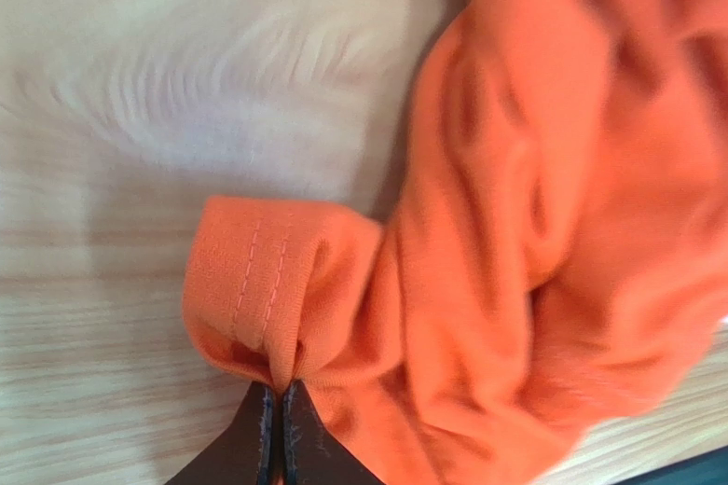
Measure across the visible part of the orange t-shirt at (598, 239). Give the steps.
Physical size ~ 12.5 cm
Edges: (435, 46), (700, 359)
Size in the image = sqrt((700 - 435)**2 + (359 - 46)**2) = 410 px
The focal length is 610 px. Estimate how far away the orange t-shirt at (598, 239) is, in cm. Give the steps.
Depth = focal length * physical size / size in the image = 610 * 12.5 / 410 = 18.6 cm
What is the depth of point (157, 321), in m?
0.167
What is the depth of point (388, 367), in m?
0.166
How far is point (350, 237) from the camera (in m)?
0.148
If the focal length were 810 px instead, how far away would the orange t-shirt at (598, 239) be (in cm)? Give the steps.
Depth = focal length * physical size / size in the image = 810 * 12.5 / 410 = 24.7 cm
